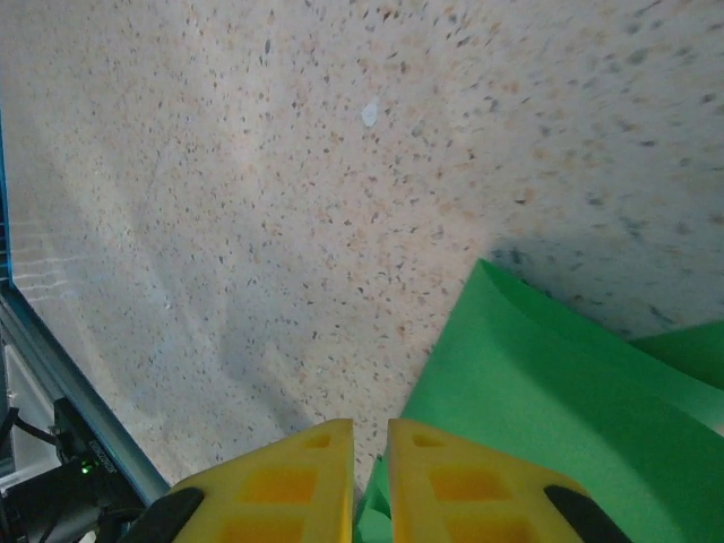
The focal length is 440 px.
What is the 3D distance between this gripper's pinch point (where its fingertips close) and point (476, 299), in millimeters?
63

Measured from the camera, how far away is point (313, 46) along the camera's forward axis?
0.561 feet

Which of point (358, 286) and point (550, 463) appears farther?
point (358, 286)

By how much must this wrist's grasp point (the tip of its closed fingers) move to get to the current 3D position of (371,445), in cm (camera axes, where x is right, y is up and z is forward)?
(0.2, -3.6, 9.2)

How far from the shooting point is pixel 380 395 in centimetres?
17.8

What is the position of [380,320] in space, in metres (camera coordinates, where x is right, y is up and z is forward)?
(0.007, -0.017, 0.171)

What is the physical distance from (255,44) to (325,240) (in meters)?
0.09

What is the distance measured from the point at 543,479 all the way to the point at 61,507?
42.0 cm

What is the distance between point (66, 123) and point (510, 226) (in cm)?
35.6

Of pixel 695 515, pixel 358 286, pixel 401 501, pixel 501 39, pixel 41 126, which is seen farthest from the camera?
pixel 41 126

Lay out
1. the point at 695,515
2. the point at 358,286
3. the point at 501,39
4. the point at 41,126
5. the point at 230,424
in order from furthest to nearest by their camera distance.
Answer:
the point at 41,126 → the point at 230,424 → the point at 358,286 → the point at 501,39 → the point at 695,515

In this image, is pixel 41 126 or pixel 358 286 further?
pixel 41 126

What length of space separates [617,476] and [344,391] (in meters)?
0.11

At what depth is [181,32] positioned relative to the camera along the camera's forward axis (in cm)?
22.5

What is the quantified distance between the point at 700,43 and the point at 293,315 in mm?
166

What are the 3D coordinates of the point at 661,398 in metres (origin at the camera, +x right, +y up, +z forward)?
(0.072, -0.030, 0.106)

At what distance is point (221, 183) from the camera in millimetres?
222

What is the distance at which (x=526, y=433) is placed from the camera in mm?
132

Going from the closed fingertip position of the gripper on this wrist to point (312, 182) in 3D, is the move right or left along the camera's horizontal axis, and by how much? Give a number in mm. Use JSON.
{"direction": "left", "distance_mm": 22}

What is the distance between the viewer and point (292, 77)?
181mm

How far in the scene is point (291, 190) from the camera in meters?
0.19

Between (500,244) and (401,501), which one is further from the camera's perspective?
(500,244)

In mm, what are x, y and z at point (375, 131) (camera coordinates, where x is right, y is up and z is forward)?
(4, 52, 159)

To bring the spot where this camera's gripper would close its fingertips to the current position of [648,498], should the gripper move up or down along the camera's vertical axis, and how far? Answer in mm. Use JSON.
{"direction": "down", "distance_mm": 22}

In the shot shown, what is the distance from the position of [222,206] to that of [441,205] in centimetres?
12.5

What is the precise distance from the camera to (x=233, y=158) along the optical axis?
0.700ft

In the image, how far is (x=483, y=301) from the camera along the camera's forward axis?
0.446ft
